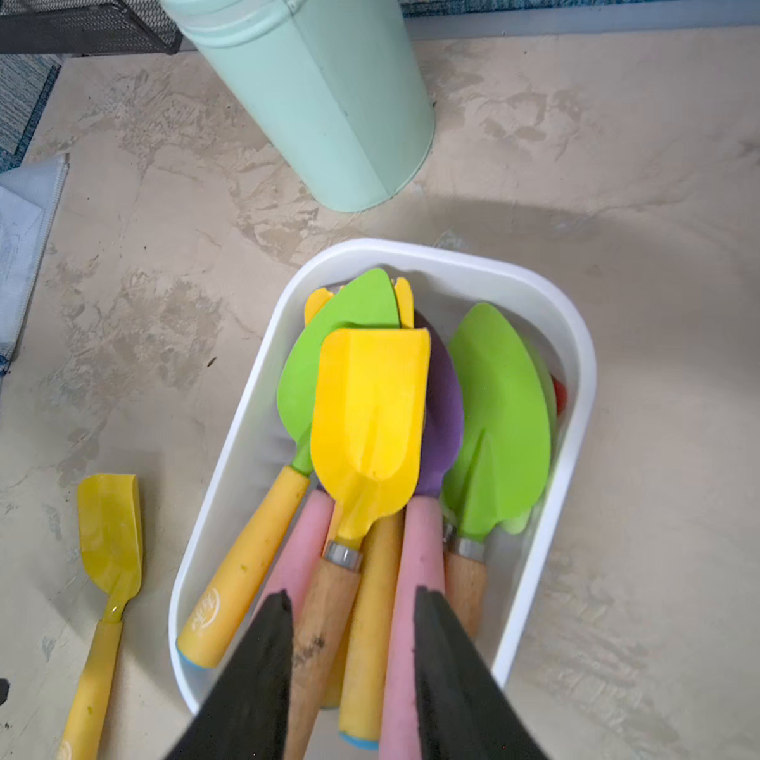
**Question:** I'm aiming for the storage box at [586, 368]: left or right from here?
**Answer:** right

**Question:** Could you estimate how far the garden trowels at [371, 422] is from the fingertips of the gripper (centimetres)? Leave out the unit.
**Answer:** 12.8

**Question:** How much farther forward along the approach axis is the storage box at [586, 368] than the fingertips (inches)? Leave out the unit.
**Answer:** 3.7

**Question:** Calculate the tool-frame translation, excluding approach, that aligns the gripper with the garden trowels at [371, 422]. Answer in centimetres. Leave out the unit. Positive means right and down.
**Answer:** 0.9, 3.0

